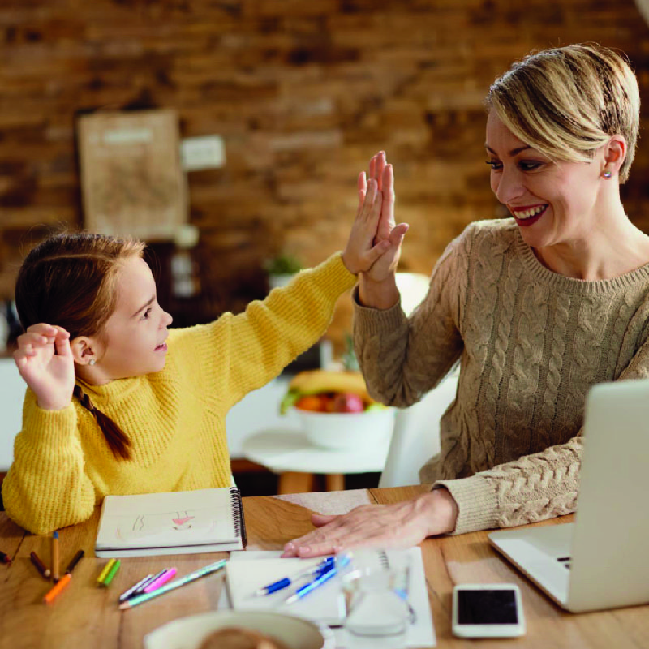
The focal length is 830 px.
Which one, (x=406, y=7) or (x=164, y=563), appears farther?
(x=406, y=7)

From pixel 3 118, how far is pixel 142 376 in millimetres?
3719

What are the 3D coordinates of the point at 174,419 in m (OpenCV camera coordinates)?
(-0.25, 0.16, 1.37)

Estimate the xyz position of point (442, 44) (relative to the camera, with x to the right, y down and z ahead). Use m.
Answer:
(0.64, -1.52, 4.53)

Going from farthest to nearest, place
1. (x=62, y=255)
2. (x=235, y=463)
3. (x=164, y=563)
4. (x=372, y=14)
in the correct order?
(x=372, y=14) → (x=235, y=463) → (x=62, y=255) → (x=164, y=563)

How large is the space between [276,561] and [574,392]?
2.22 ft

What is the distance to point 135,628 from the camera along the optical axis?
89cm

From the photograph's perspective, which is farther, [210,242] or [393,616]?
[210,242]

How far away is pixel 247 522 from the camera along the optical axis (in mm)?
1182

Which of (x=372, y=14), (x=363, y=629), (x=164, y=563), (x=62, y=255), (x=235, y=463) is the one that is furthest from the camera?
(x=372, y=14)

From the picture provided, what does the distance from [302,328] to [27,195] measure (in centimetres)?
356

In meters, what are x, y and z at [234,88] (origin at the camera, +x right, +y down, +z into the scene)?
(-0.49, -1.29, 4.55)

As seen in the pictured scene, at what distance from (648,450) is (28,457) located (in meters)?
0.82

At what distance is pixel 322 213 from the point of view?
15.3 ft

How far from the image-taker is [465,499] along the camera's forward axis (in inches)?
44.9

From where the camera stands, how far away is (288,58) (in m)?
4.54

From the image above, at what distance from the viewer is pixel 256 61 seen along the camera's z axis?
14.9 feet

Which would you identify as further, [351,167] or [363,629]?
[351,167]

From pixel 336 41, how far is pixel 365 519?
386 cm

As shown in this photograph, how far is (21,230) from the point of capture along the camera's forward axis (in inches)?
184

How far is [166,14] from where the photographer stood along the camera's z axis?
4488 mm

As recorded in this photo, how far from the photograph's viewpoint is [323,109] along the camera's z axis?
4.57m

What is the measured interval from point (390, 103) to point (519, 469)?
12.0 feet
